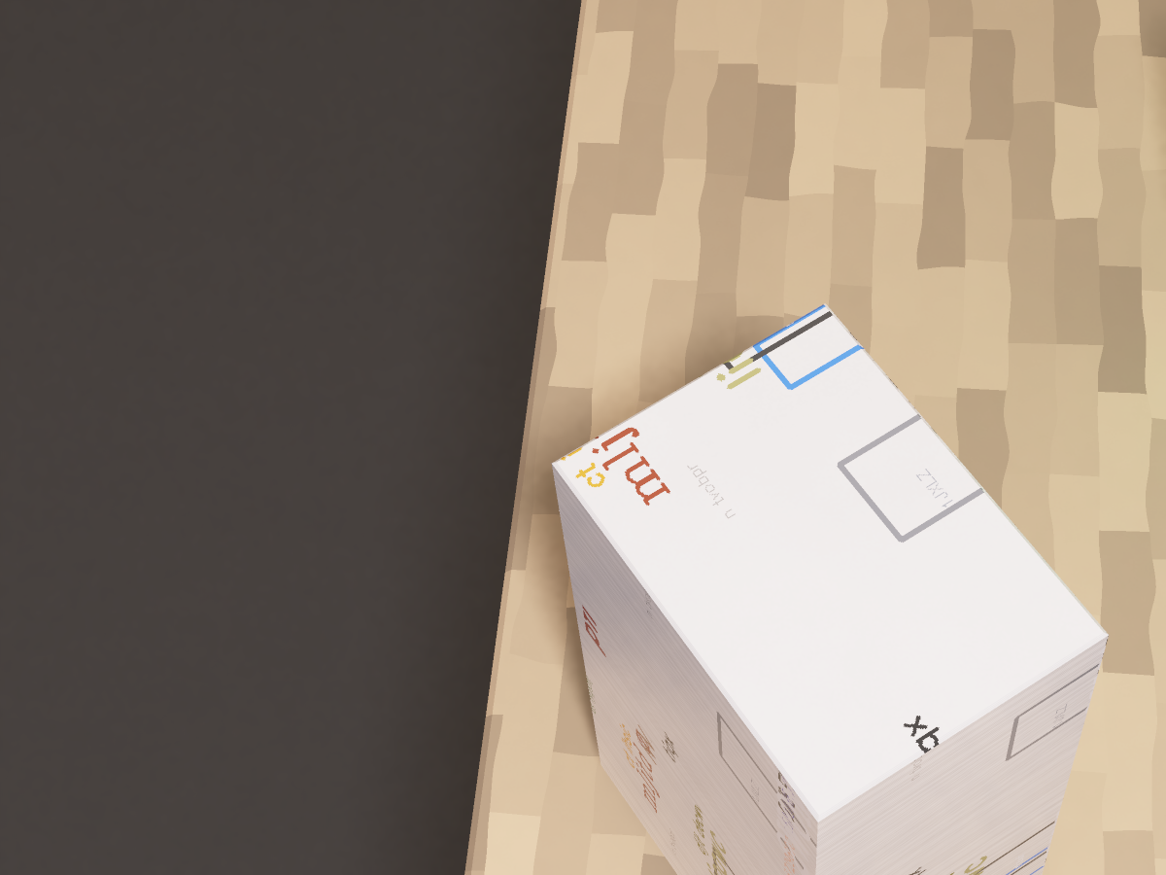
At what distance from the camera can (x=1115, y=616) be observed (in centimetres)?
63.4

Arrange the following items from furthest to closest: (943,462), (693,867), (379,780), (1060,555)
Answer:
(379,780) > (1060,555) > (693,867) > (943,462)

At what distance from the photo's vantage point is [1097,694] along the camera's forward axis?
0.623m

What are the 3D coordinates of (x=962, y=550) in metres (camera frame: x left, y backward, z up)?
(-0.075, -0.467, -0.022)

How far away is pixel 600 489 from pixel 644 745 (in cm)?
9.7

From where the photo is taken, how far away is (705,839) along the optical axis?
1.793 ft

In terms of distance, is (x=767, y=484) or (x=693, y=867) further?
(x=693, y=867)

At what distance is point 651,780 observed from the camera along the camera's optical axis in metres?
0.569

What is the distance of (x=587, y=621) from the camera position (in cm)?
53.7

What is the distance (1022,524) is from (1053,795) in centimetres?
14.0

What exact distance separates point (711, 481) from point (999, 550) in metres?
0.059

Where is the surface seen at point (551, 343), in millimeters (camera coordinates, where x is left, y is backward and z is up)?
(9, -691, 28)

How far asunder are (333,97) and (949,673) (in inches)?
48.06

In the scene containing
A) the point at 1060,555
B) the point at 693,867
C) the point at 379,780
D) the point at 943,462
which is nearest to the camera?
the point at 943,462

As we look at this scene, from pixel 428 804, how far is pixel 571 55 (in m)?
0.552

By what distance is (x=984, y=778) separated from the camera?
1.579 feet

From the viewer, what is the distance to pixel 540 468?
2.197 ft

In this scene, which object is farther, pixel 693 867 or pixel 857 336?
pixel 857 336

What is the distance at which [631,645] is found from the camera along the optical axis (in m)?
0.508

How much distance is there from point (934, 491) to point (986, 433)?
0.197 metres

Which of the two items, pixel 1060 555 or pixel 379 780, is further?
pixel 379 780

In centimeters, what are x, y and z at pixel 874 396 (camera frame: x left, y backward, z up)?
(-6.0, -48.6, 0.9)

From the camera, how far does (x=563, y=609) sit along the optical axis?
64.7cm
